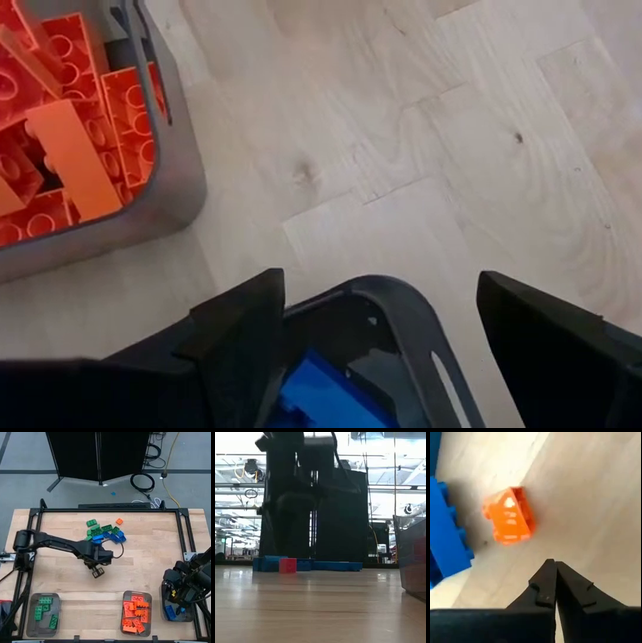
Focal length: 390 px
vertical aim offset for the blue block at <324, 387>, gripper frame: 0.08 meters down
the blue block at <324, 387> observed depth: 0.18 meters
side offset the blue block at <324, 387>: 0.02 meters left
